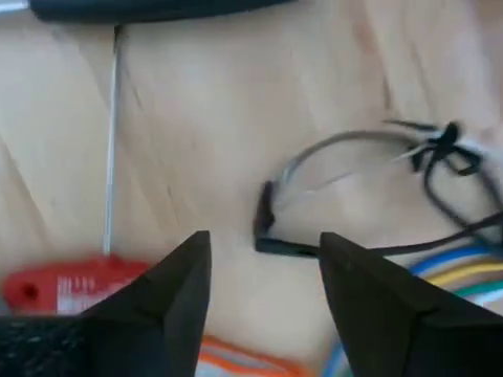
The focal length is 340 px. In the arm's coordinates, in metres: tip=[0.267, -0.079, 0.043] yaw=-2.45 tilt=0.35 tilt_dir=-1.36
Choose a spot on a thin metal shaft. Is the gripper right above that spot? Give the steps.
Thin metal shaft: pixel (113, 95)
Going straight down, the gripper lands at: (242, 224)
Gap right in the picture ≈ -0.056 m
Gap up in the picture ≈ 0.057 m
Picture right, in the arm's axes = (cos(yaw), sin(yaw)) = (cos(-2.45), sin(-2.45)) = (-0.770, -0.638)
Picture up, in the arm's axes = (-sin(yaw), cos(yaw)) = (0.638, -0.770)
Move = gap right · picture right + gap up · picture up = -0.056 · (-0.770, -0.638) + 0.057 · (0.638, -0.770) = (0.079, -0.008) m
Target = tip + move = (0.267, -0.079) + (0.079, -0.008) = (0.346, -0.087) m
Distance to move = √(0.079² + (-0.008)²) = 0.079 m
Lined up (within 0.02 m)? 0.079 ≥ 0.02, so no
